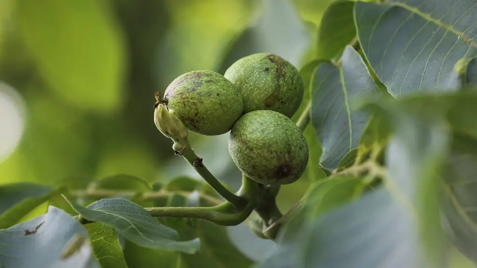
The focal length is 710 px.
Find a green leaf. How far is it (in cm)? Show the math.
Location: (135, 225)
Edges: (68, 201), (196, 250)
Span in pixels = sqrt((196 - 68)^2 + (250 - 201)^2) = 137 px
Physical span: about 6.6 cm
Depth = focal length * physical span / span in pixels = 710 * 6.6 / 137 = 34.2 cm
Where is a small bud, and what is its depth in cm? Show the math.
Location: (165, 122)
Edges: (157, 107), (174, 139)
Span in pixels = sqrt((174 - 157)^2 + (139 - 107)^2) = 36 px
Physical span: about 1.8 cm
Depth = focal length * physical span / span in pixels = 710 * 1.8 / 36 = 35.5 cm
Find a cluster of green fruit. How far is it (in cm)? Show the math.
Location: (247, 114)
Edges: (190, 71), (307, 158)
Span in pixels = sqrt((307 - 190)^2 + (158 - 71)^2) = 146 px
Physical span: about 7.7 cm
Depth = focal length * physical span / span in pixels = 710 * 7.7 / 146 = 37.4 cm
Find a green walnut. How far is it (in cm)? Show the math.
Location: (269, 148)
Edges: (235, 123), (303, 171)
Span in pixels = sqrt((303 - 235)^2 + (171 - 123)^2) = 83 px
Physical span: about 4.3 cm
Depth = focal length * physical span / span in pixels = 710 * 4.3 / 83 = 36.8 cm
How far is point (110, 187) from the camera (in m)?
0.51
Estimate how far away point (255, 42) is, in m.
0.57
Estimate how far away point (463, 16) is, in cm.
38.2
